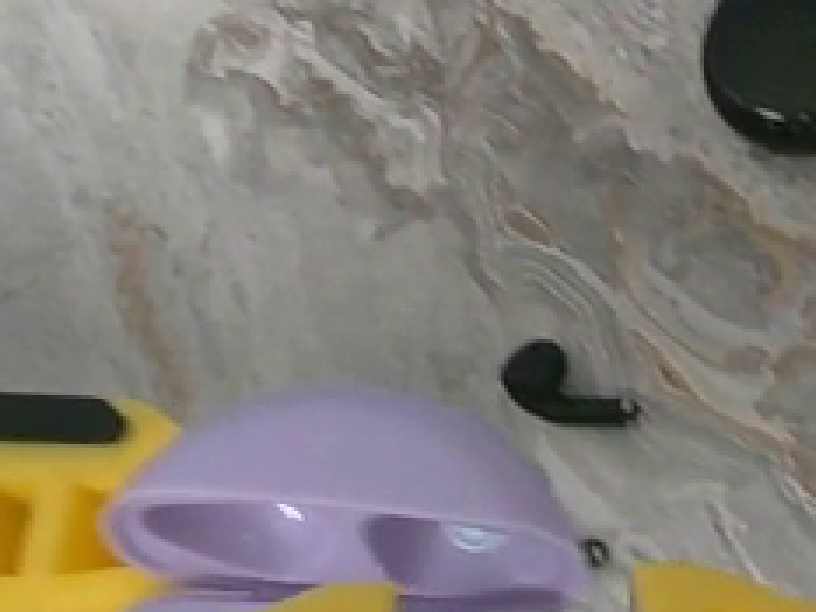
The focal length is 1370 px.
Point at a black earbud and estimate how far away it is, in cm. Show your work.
Location: (537, 372)
Opposite edges: (513, 357), (607, 425)
Size in pixels = sqrt((607 - 513)^2 + (425 - 357)^2) = 116 px
Actual size ≈ 2.6 cm
Distance = focal length * actual size / size in pixels = 1370 * 2.6 / 116 = 30.7 cm
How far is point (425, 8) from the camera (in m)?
0.38
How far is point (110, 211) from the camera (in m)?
0.40
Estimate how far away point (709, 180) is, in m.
0.32
